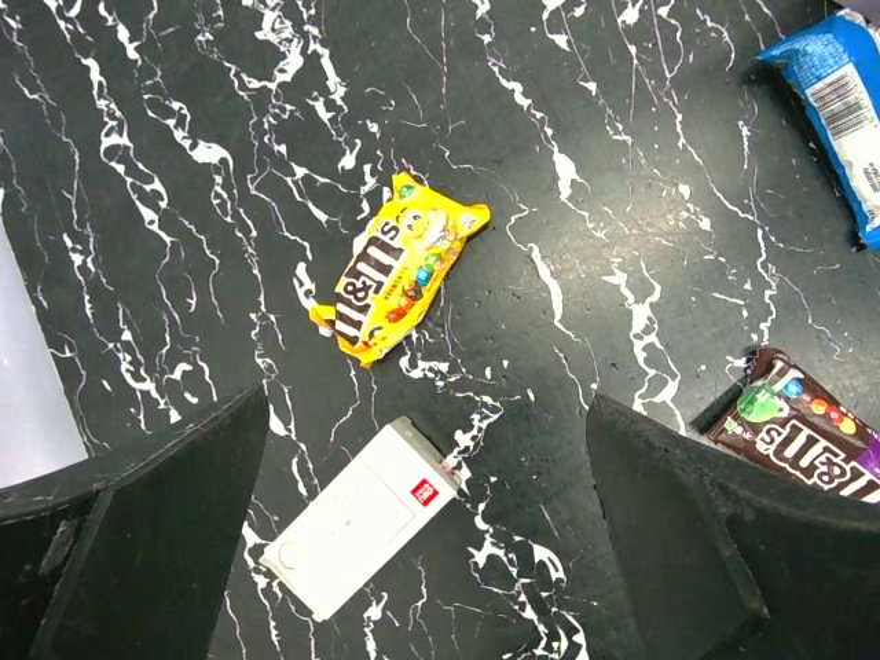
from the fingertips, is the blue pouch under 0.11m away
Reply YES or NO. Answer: NO
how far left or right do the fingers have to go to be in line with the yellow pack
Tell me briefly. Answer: Should be 0.012m left.
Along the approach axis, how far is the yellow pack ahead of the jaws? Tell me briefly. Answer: Approximately 0.158m.
